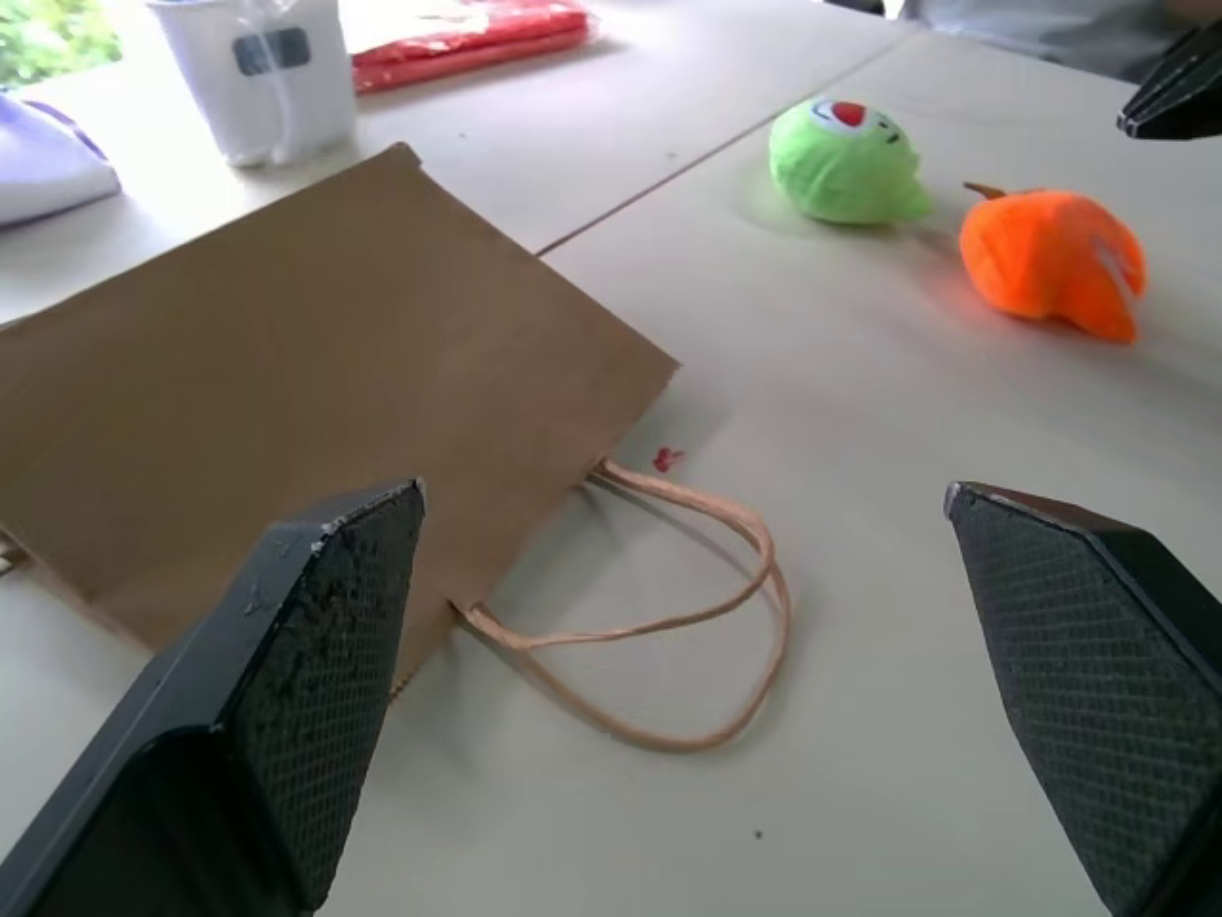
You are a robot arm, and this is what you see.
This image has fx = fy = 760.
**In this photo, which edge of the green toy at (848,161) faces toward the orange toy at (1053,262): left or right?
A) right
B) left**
A

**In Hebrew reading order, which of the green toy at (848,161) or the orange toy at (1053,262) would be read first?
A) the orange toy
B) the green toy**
A

